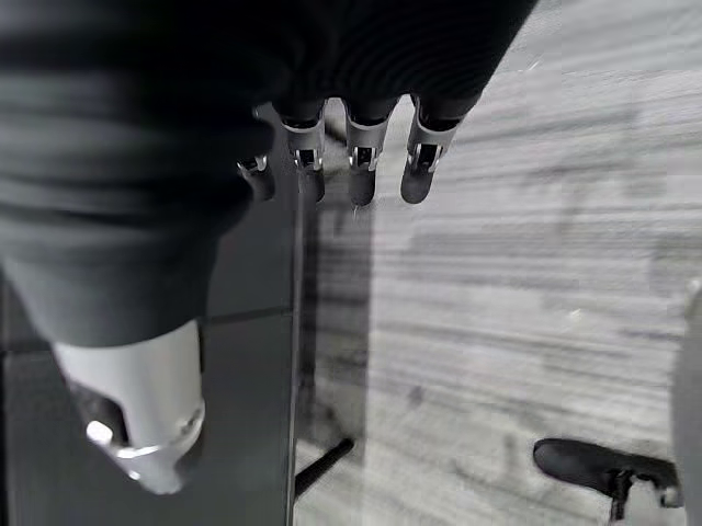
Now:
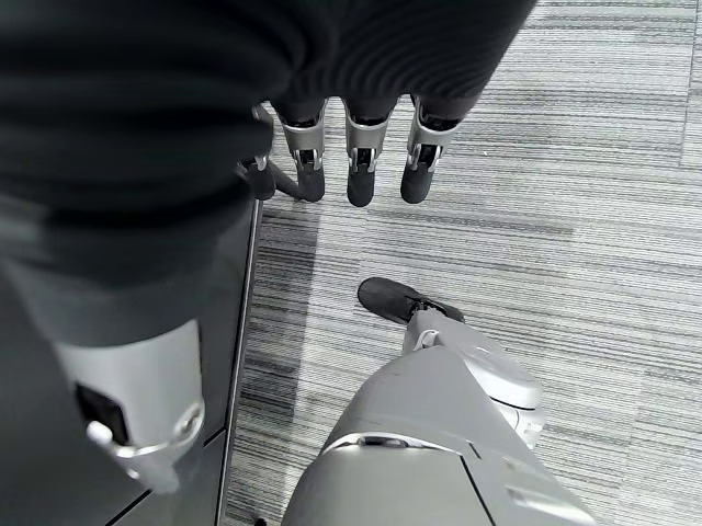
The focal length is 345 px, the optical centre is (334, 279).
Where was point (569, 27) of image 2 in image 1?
out of view
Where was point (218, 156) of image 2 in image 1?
on the gripper
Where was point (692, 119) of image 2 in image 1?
out of view
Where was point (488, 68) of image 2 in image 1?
on the gripper
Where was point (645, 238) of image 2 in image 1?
out of view
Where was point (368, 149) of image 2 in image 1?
on the gripper
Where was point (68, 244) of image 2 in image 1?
on the gripper
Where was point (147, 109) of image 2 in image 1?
on the gripper
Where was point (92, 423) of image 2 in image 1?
on the gripper
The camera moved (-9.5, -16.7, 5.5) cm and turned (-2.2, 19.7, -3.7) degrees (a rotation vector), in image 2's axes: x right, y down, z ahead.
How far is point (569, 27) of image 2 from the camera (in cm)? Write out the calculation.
In image 1: out of view, so can't triangulate
Estimated depth ≈ 53.9 cm
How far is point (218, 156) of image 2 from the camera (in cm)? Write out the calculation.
In image 1: it moves with the camera, so can't triangulate
Estimated depth ≈ 5.9 cm
